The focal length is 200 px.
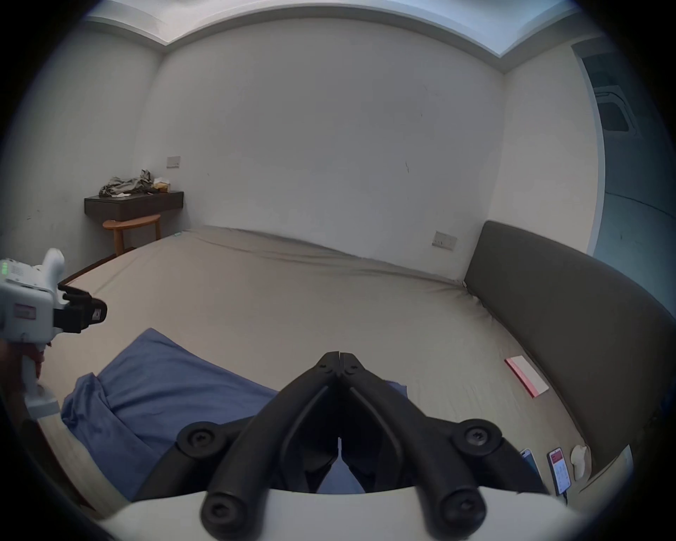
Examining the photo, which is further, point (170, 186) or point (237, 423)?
point (170, 186)

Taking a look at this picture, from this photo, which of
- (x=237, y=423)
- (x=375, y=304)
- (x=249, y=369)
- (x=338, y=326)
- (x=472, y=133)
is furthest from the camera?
(x=472, y=133)

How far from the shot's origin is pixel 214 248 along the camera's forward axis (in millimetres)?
946

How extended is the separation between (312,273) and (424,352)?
1.910 ft

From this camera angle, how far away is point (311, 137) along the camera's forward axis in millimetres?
1073

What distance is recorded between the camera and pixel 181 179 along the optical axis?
1.194 metres

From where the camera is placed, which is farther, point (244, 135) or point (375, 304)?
point (244, 135)

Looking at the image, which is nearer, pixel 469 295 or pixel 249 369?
pixel 249 369

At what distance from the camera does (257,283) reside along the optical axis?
73.1cm

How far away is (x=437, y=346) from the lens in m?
0.591

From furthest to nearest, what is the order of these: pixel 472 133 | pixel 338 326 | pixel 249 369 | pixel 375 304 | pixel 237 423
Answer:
pixel 472 133 → pixel 375 304 → pixel 338 326 → pixel 249 369 → pixel 237 423

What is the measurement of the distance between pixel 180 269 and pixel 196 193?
0.937 meters

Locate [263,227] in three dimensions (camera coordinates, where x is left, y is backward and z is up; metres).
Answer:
(0.512, -1.302, 0.298)

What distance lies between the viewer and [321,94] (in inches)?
37.62

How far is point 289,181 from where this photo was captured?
1182 mm

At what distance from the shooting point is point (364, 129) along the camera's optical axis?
1.032 meters

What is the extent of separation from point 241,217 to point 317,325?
1.079 meters

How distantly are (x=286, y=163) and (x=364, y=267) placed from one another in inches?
32.47

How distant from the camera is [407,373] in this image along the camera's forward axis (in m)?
0.465

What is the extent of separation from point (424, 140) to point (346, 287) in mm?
1046

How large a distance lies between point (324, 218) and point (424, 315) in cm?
83.7

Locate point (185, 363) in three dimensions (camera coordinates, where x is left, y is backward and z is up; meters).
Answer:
(0.336, -0.329, -0.205)

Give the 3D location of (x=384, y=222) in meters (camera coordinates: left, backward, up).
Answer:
(-0.301, -1.235, 0.308)
